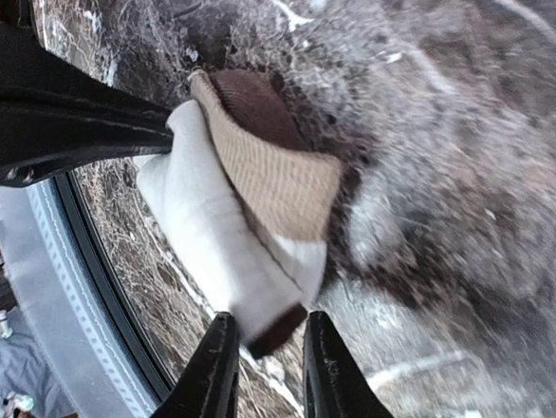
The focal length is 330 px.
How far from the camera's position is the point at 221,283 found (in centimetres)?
8.9

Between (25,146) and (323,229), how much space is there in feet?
0.292

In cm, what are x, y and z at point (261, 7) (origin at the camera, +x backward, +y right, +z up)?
(-9.8, -0.5, 7.0)

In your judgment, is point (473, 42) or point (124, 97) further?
point (124, 97)

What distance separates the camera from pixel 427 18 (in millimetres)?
73

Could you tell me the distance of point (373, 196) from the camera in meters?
0.095

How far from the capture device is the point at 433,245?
8.8 centimetres

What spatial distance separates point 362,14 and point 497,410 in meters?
0.140

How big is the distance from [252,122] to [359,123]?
0.104 ft

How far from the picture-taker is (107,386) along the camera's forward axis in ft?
0.888

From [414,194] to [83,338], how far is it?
1.054 feet

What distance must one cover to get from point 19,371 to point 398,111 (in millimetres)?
1091

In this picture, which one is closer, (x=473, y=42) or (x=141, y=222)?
(x=473, y=42)

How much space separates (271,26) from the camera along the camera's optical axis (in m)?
0.098

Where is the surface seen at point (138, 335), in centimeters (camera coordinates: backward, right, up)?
(-20.0, -9.7, -8.8)

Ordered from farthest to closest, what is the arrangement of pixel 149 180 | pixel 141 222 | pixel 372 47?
pixel 141 222 > pixel 149 180 > pixel 372 47

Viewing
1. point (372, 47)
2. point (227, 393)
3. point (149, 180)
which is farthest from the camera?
point (149, 180)

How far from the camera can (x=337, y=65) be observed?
90 mm

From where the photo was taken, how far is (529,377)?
7.6 cm

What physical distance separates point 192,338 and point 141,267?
0.163ft

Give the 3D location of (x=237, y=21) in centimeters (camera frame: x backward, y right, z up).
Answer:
(-10.4, -1.4, 6.8)

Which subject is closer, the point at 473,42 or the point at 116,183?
the point at 473,42

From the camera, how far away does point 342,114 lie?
0.094 meters
